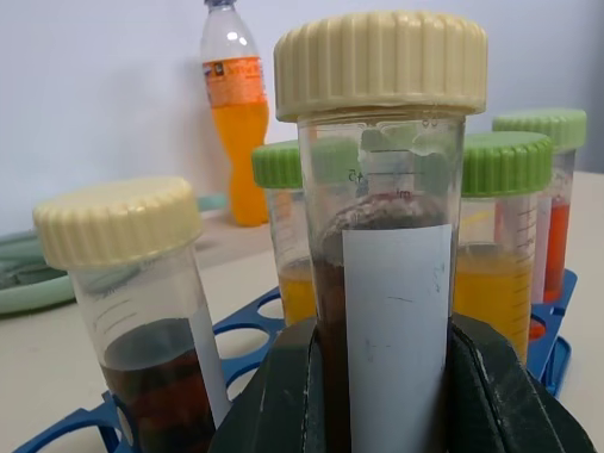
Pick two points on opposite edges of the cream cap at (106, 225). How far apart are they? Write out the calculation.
Actual size ≈ 3.4 cm
Endpoints: (40, 242), (195, 203)
Size in the image = √((195 - 40)² + (242 - 203)²) = 160 px
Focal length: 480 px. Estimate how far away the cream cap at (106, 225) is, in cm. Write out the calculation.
Distance from the camera = focal length · actual size / size in the image = 480 · 3.4 / 160 = 10.2 cm
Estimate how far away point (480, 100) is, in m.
0.073
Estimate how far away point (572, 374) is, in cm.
22.2
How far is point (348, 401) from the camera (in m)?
0.080
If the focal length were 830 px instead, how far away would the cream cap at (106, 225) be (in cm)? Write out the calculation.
Distance from the camera = focal length · actual size / size in the image = 830 · 3.4 / 160 = 17.6 cm
